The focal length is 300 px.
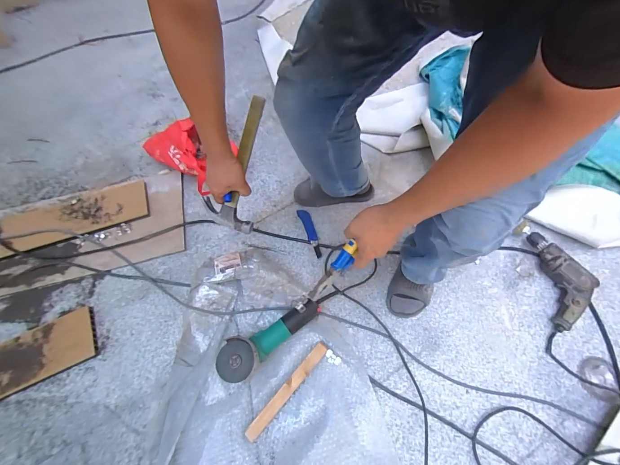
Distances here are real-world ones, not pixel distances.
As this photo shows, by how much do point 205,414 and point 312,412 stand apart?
0.268 metres

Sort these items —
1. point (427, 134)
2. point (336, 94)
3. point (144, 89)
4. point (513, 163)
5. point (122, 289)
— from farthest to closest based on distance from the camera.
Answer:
1. point (144, 89)
2. point (427, 134)
3. point (122, 289)
4. point (336, 94)
5. point (513, 163)

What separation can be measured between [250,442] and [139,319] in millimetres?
468

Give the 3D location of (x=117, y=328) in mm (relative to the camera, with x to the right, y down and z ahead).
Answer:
(-564, 283, 885)

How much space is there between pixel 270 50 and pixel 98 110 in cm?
83.4

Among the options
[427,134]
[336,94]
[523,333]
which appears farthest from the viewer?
[427,134]

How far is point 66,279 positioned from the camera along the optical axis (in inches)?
37.88

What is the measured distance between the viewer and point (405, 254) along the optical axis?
0.762 metres

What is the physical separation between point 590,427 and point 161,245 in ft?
4.194

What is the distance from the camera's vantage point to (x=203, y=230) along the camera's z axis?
1025mm

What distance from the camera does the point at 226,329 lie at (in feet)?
2.788

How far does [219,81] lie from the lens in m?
0.502

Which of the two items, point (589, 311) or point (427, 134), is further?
point (427, 134)

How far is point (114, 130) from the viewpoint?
1274mm

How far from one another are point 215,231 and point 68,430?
0.648 metres

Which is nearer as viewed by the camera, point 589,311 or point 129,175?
point 589,311

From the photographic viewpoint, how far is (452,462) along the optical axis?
714 mm

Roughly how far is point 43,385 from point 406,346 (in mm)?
1008

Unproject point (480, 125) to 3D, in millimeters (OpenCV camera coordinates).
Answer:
(190, -119, 337)

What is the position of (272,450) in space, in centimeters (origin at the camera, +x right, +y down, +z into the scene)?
(-9.2, 53.2, 73.4)

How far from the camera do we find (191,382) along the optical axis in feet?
2.556

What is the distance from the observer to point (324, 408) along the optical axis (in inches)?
29.67

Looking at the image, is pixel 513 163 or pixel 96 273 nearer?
pixel 513 163
